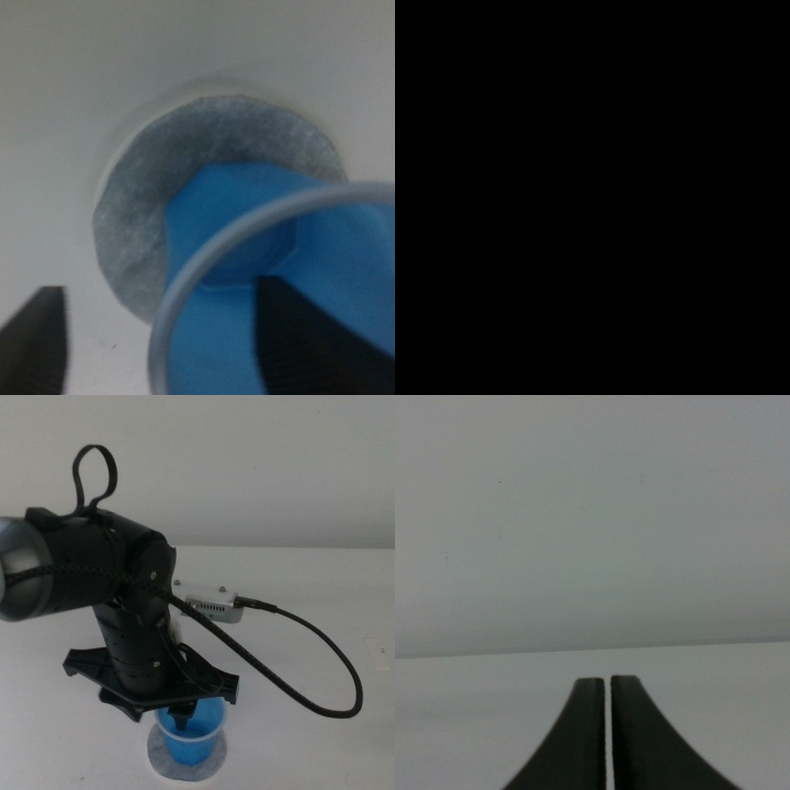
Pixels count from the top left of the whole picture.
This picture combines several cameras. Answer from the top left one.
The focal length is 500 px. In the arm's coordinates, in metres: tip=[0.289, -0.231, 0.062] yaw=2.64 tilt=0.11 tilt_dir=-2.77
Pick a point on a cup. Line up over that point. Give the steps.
Cup: at (337, 276)
Spot straight below the gripper: (144, 245)
Gap right in the image ≈ 0.068 m
Gap up in the image ≈ -0.018 m
Image right, in the arm's axes = (cos(yaw), sin(yaw)) = (cos(2.64), sin(2.64)) = (-0.877, 0.481)
Image up, in the arm's axes = (-sin(yaw), cos(yaw)) = (-0.481, -0.877)
Move = gap right * image right + gap up * image up = 0.068 * (-0.877, 0.481) + (-0.018) * (-0.481, -0.877) = (-0.051, 0.048) m
New position = tip + move = (0.289, -0.231) + (-0.051, 0.048) = (0.238, -0.183) m
Distance to move = sqrt((-0.051)^2 + 0.048^2) = 0.070 m
Lined up already (within 0.02 m)? 0.070 >= 0.02, so no
